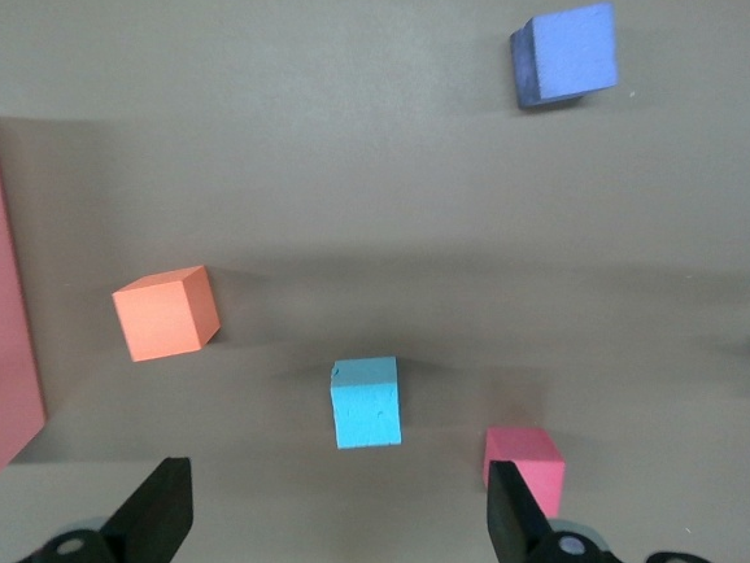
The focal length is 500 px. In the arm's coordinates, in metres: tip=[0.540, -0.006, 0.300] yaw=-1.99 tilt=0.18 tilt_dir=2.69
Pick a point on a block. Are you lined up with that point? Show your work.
Block: pixel (166, 309)
Where the gripper would land: (364, 260)
Gap right in the picture ≈ -0.163 m
Gap up in the picture ≈ -0.023 m
Picture right, in the arm's axes = (cos(yaw), sin(yaw)) = (cos(-1.99), sin(-1.99)) = (-0.407, -0.913)
Picture up, in the arm's axes = (-sin(yaw), cos(yaw)) = (0.913, -0.407)
Move = gap right * picture right + gap up * picture up = -0.163 * (-0.407, -0.913) + (-0.023) * (0.913, -0.407) = (0.045, 0.158) m
Goal = tip + move = (0.540, -0.006) + (0.045, 0.158) = (0.585, 0.152) m
Distance to move = sqrt(0.045^2 + 0.158^2) = 0.164 m
Lined up (within 0.02 m)? 0.164 >= 0.02, so no
